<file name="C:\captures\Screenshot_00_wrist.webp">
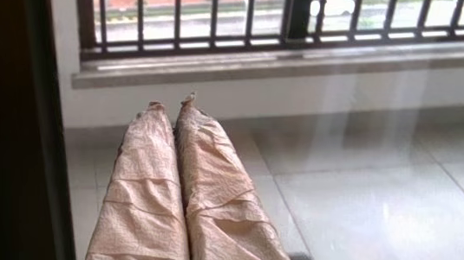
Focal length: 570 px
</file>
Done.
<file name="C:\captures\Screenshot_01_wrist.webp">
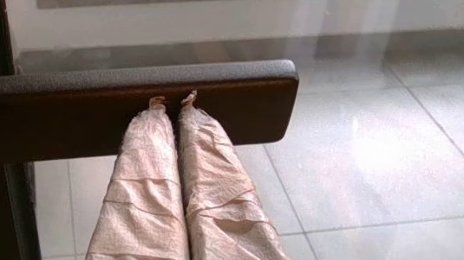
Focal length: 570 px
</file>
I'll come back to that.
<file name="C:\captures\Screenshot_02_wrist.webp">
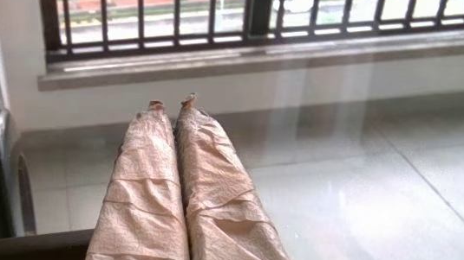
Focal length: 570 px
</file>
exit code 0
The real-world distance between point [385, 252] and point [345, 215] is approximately 0.5 ft.
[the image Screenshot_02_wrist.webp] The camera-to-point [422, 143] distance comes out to 7.2 ft.
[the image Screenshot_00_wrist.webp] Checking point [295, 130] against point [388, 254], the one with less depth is point [388, 254].
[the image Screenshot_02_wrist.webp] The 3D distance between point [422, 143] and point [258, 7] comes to 2.5 ft.
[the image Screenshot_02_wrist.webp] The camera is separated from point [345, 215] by 6.1 ft.
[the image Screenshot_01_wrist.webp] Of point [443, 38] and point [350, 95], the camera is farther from point [443, 38].
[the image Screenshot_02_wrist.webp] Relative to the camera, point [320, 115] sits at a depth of 7.5 ft.
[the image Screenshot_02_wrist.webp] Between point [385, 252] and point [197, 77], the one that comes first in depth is point [385, 252].
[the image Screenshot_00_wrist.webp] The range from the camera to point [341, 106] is 7.3 ft.
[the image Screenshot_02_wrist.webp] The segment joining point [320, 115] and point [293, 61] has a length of 0.9 ft.
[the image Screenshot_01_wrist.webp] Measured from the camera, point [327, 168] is 5.8 ft away.
